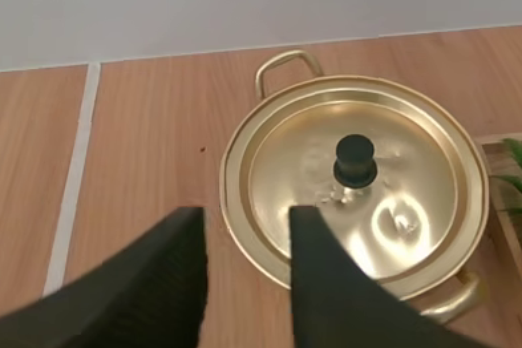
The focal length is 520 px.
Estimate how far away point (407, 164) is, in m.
0.334
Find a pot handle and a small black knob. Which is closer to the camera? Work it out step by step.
Pot handle: at (288, 55), depth ≈ 37.7 cm
Small black knob: at (353, 153), depth ≈ 30.8 cm
Depths: 30.8 < 37.7
Closer: small black knob
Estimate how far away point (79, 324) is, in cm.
6.8
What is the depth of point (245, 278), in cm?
36.1
